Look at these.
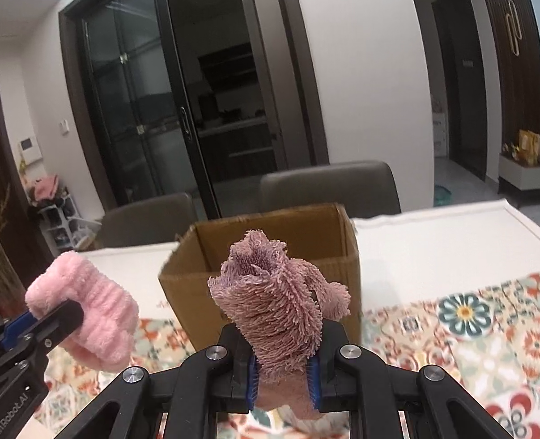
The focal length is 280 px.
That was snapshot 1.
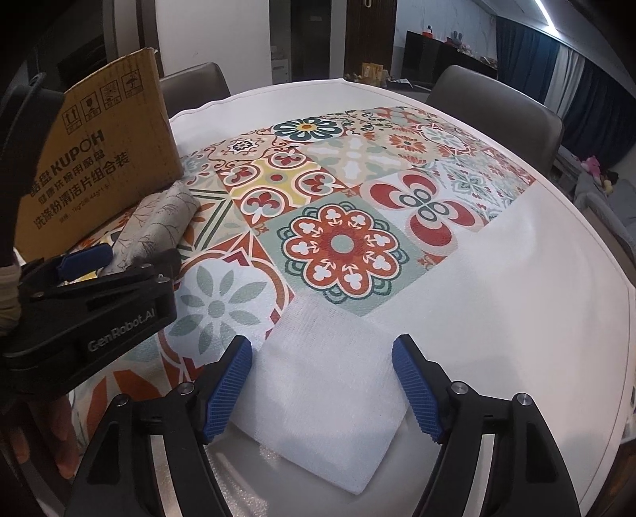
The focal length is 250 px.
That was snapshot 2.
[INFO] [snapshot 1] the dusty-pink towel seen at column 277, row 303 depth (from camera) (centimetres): 8
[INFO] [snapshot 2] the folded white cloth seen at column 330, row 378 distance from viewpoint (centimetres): 11
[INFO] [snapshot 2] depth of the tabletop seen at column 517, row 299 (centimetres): 14
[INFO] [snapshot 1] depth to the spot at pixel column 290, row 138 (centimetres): 159
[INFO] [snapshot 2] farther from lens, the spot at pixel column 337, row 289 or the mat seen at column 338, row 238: mat seen at column 338, row 238
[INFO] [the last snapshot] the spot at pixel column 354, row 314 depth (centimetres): 13
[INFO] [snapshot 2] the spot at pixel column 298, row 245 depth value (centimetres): 16
